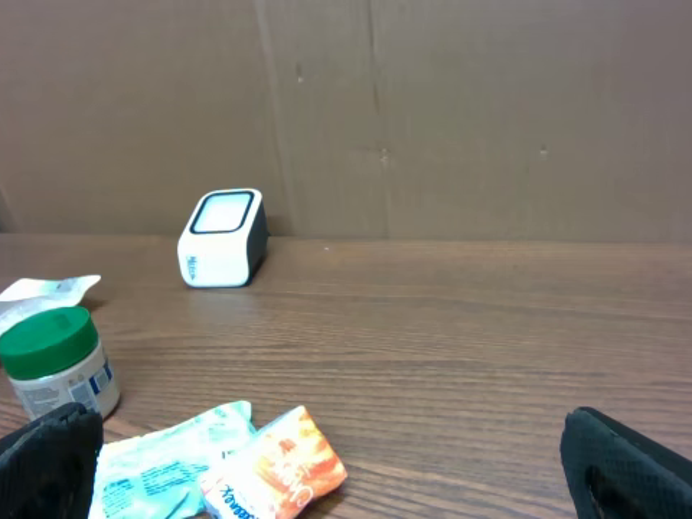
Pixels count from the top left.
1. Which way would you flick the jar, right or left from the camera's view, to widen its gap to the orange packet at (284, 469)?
Left
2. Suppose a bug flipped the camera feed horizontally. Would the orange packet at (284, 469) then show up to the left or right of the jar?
Left
